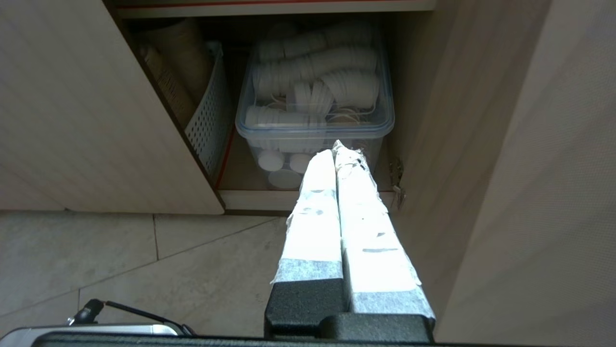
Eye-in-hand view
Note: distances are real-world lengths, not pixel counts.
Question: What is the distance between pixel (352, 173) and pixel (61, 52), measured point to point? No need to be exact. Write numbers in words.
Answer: forty-five centimetres

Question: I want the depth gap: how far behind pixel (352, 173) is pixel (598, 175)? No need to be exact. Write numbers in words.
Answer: seven centimetres

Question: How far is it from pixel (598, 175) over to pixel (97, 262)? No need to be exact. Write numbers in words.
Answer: ninety-four centimetres

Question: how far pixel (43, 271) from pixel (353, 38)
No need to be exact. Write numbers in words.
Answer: ninety-five centimetres

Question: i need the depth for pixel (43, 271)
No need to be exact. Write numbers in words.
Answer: seventy-six centimetres

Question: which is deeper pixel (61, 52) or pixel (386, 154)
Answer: pixel (386, 154)

